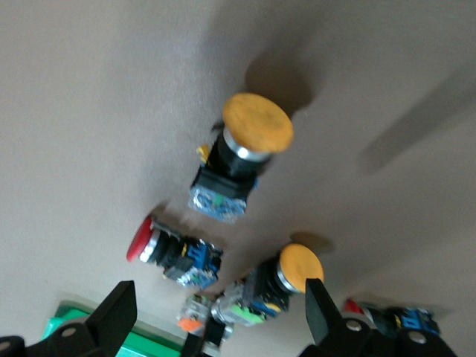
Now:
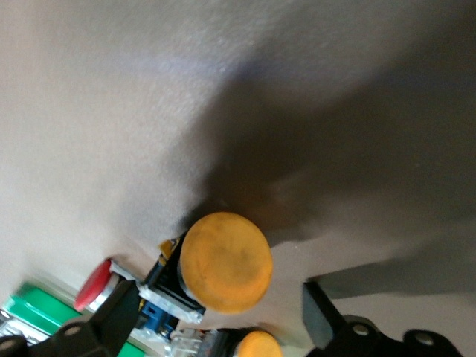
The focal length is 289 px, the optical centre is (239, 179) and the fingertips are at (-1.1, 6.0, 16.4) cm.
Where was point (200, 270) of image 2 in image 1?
[239, 119]
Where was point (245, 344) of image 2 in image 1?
[283, 255]
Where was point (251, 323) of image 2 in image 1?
[284, 237]
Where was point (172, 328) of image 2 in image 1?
[216, 268]
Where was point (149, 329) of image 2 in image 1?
[198, 269]
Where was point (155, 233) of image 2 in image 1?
[190, 156]
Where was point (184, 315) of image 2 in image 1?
[229, 210]
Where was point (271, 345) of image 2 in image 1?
[309, 253]
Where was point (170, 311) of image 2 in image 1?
[215, 213]
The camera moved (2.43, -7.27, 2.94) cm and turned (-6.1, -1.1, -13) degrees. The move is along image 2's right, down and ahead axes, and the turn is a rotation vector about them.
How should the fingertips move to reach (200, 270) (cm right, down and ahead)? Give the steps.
In image 1: (239, 119)
Lens distortion: small
With the camera's turn undone = (239, 119) rotated by (6.1, 1.1, 13) degrees = (262, 89)
Shift in y = 89 - 270 = -181 px
Pixels from centre = 89 - 179 = -90 px
Depth = (focal length * move down - pixels from centre * move ahead) / shift = (289 * (-7.27) - (-90) * 2.94) / (-181) = (-2101.03 - (-264.6)) / (-181) = -1836.43 / (-181) = 10.1 cm
Right of the camera = (x - centre x) * depth / focal length = (200 - 239) * 10.1 / 289 = -1.4 cm
Down from the camera = (y - centre y) * depth / focal length = (270 - 179) * 10.1 / 289 = 3.2 cm
From the fingertips = (right, down, depth) - fingertips = (-1.4, 3.2, 10.1) - (-1.1, 6.0, 16.4) = (-0.3, -2.8, -6.3) cm
Would closing now pinch that exact spot? no
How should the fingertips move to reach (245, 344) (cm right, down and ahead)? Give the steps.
In image 1: (283, 255)
Lens distortion: small
With the camera's turn undone = (283, 255) rotated by (6.1, 1.1, 13) degrees = (273, 232)
Shift in y = 232 - 344 = -112 px
Pixels from centre = 232 - 179 = 53 px
Depth = (focal length * move down - pixels from centre * move ahead) / shift = (289 * (-7.27) - 53 * 2.94) / (-112) = (-2101.03 - 155.82) / (-112) = -2256.85 / (-112) = 20.2 cm
Right of the camera ~ 0.4 cm
Down from the camera ~ 11.7 cm
From the fingertips = (right, down, depth) - fingertips = (0.4, 11.7, 20.2) - (-1.1, 6.0, 16.4) = (1.5, 5.7, 3.8) cm
Would closing now pinch that exact spot? no
